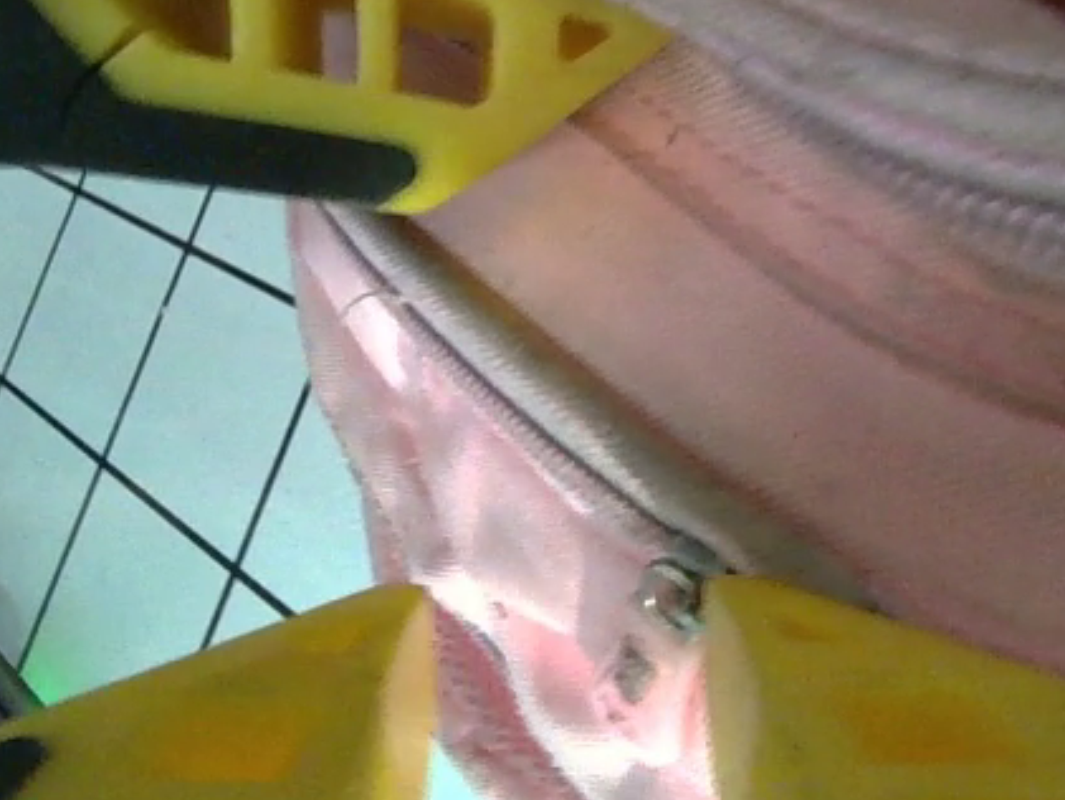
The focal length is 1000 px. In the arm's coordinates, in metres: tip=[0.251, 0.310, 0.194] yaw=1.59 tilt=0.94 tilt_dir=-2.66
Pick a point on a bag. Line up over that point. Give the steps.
Bag: at (929, 305)
Going straight down, the gripper lands at: (589, 634)
Offset right in the picture ≈ 0.037 m
Offset up in the picture ≈ 0.025 m
Picture right, in the arm's axes = (cos(yaw), sin(yaw)) = (cos(1.59), sin(1.59)) = (-0.019, 1.000)
Picture up, in the arm's axes = (-sin(yaw), cos(yaw)) = (-1.000, -0.019)
Move = offset right × picture right + offset up × picture up = 0.037 × (-0.019, 1.000) + 0.025 × (-1.000, -0.019) = (-0.026, 0.037) m
New position = tip + move = (0.251, 0.310) + (-0.026, 0.037) = (0.225, 0.347) m
Distance to move = √((-0.026)² + 0.037²) = 0.045 m
Lined up before the move (within 0.02 m)? 0.045 ≥ 0.02, so no
